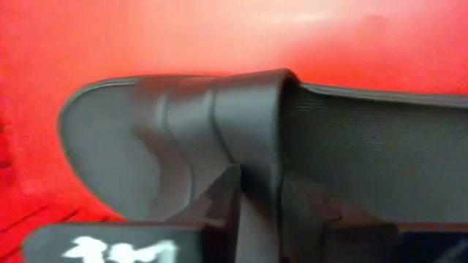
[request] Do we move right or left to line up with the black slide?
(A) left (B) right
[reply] B
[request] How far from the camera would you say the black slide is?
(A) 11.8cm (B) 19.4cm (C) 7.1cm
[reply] A
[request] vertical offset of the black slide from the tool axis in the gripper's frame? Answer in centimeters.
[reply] 0.4cm up
